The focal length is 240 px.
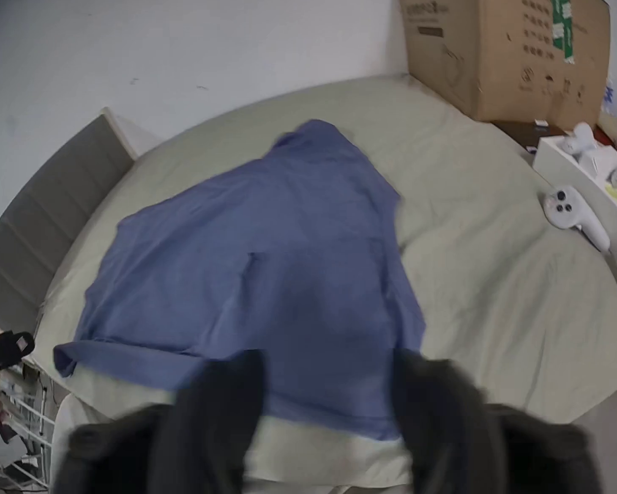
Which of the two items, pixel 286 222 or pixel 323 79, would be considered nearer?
pixel 286 222

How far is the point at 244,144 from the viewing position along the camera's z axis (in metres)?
0.611

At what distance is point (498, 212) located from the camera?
0.263 meters

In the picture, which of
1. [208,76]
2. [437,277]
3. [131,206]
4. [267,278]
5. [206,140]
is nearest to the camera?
[437,277]

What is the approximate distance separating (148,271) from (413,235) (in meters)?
0.430

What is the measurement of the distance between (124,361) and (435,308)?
1.352 ft

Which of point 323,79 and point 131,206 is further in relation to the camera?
point 323,79

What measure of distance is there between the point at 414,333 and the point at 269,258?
198 millimetres

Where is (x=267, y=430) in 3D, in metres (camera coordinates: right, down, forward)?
(-0.044, 0.179, 0.190)

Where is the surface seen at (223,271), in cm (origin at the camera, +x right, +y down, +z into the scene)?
(-11.8, 3.4, 31.9)

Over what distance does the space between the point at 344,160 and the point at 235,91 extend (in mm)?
868

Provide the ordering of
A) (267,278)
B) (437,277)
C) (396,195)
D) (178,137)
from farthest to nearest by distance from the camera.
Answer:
1. (178,137)
2. (396,195)
3. (267,278)
4. (437,277)

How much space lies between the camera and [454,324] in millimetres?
198

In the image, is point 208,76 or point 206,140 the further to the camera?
point 208,76

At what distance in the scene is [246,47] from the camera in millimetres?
771

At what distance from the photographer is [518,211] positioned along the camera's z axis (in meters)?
0.253

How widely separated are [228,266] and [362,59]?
1016mm

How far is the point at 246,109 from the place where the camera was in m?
0.900

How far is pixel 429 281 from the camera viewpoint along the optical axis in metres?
0.234

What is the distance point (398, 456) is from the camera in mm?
142

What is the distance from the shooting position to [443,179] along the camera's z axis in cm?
32.8

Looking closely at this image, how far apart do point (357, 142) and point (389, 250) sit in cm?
28.6

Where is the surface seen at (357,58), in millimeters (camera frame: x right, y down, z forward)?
(194, -806, 804)
